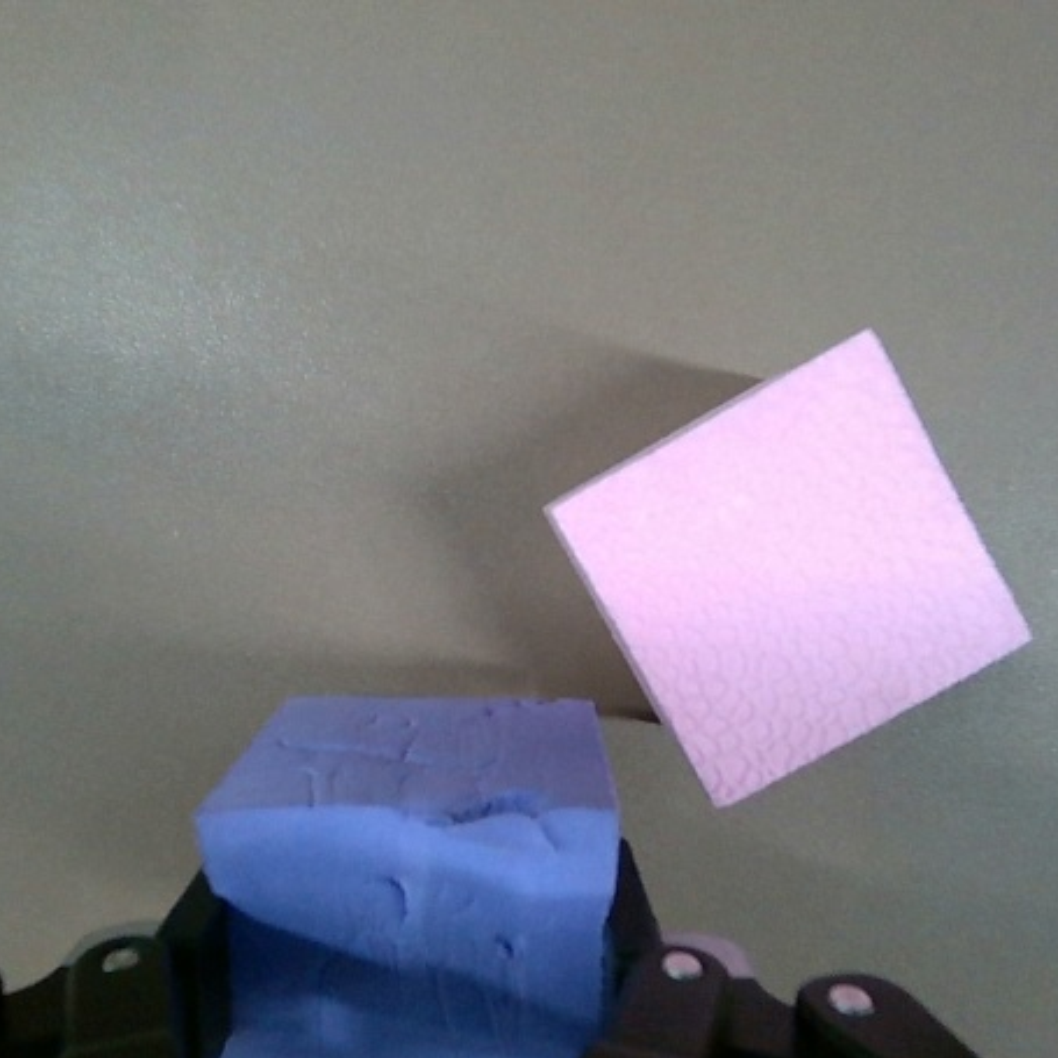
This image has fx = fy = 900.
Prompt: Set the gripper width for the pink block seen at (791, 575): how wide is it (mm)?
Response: 60 mm

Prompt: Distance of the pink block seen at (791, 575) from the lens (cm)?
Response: 14.9 cm

